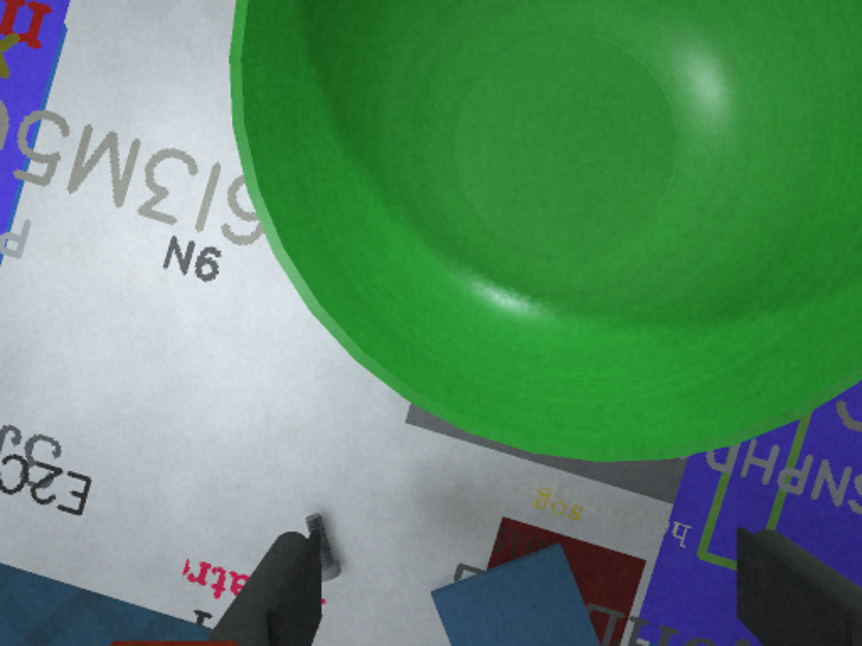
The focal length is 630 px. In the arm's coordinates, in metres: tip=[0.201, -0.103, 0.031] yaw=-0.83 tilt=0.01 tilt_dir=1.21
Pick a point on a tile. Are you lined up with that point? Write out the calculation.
Tile: at (517, 604)
Going straight down, the gripper lands at: (498, 479)
Error right in the picture ≈ 0.006 m
Error up in the picture ≈ -0.045 m
Picture right, in the arm's axes = (cos(yaw), sin(yaw)) = (cos(-0.83), sin(-0.83)) = (0.675, -0.738)
Picture up, in the arm's axes = (-sin(yaw), cos(yaw)) = (0.738, 0.675)
Move = error right × picture right + error up × picture up = 0.006 × (0.675, -0.738) + (-0.045) × (0.738, 0.675) = (-0.029, -0.035) m
New position = tip + move = (0.201, -0.103) + (-0.029, -0.035) = (0.172, -0.138) m
Distance to move = √((-0.029)² + (-0.035)²) = 0.045 m
Lined up (within 0.02 m)? 0.045 ≥ 0.02, so no
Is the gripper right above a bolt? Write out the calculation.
Bolt: at (329, 562)
Going straight down, the gripper lands at: (498, 479)
Error right in the picture ≈ -0.061 m
Error up in the picture ≈ -0.028 m
Picture right, in the arm's axes = (cos(yaw), sin(yaw)) = (cos(-0.83), sin(-0.83)) = (0.675, -0.738)
Picture up, in the arm's axes = (-sin(yaw), cos(yaw)) = (0.738, 0.675)
Move = error right × picture right + error up × picture up = -0.061 × (0.675, -0.738) + (-0.028) × (0.738, 0.675) = (-0.062, 0.026) m
New position = tip + move = (0.201, -0.103) + (-0.062, 0.026) = (0.139, -0.077) m
Distance to move = √((-0.062)² + 0.026²) = 0.067 m
Lined up (within 0.02 m)? 0.067 ≥ 0.02, so no
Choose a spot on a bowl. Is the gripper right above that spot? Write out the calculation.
Bowl: at (568, 207)
Going straight down, the gripper lands at: (498, 479)
Error right in the picture ≈ 0.026 m
Error up in the picture ≈ 0.098 m
Picture right, in the arm's axes = (cos(yaw), sin(yaw)) = (cos(-0.83), sin(-0.83)) = (0.675, -0.738)
Picture up, in the arm's axes = (-sin(yaw), cos(yaw)) = (0.738, 0.675)
Move = error right × picture right + error up × picture up = 0.026 × (0.675, -0.738) + 0.098 × (0.738, 0.675) = (0.090, 0.047) m
New position = tip + move = (0.201, -0.103) + (0.090, 0.047) = (0.291, -0.056) m
Distance to move = √(0.090² + 0.047²) = 0.102 m
Lined up (within 0.02 m)? 0.102 ≥ 0.02, so no
